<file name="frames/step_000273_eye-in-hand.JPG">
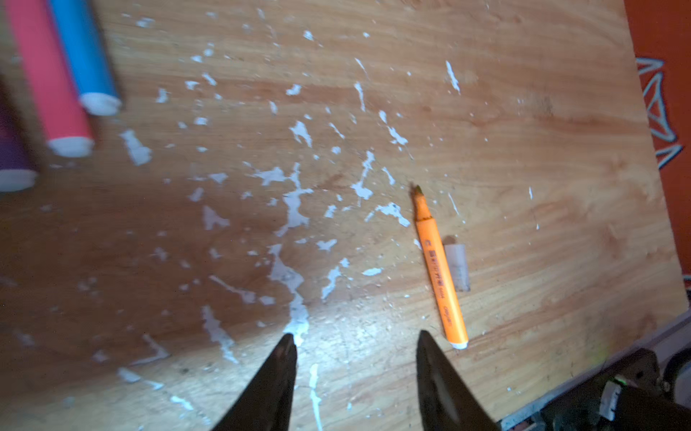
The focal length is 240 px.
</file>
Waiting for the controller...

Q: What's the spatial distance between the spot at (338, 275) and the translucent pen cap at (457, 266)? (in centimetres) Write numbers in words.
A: Ten centimetres
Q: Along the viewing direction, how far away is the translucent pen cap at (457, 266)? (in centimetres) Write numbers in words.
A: Twenty centimetres
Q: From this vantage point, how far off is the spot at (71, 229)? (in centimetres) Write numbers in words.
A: Thirteen centimetres
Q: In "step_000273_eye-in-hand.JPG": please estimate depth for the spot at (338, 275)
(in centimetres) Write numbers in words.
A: Seventeen centimetres
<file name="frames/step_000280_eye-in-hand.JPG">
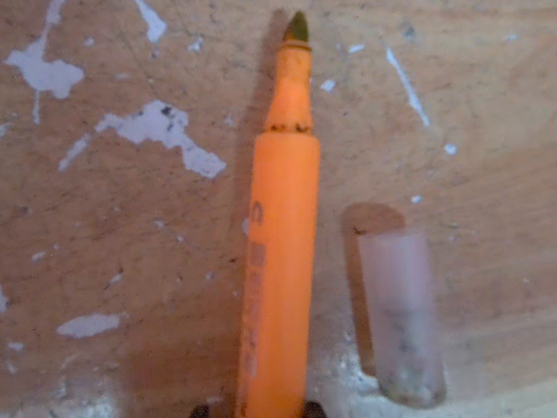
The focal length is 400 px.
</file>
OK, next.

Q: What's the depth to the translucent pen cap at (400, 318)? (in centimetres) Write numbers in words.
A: Nine centimetres
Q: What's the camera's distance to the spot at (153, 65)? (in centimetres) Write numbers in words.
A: Nine centimetres
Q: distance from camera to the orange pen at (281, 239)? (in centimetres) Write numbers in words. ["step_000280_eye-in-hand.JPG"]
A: Eight centimetres
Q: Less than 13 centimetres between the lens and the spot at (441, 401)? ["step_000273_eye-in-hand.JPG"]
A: Yes
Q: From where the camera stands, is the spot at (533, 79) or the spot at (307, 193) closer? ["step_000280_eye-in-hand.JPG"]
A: The spot at (307, 193)
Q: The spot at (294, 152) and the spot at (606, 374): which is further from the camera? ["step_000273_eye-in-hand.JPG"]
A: The spot at (606, 374)
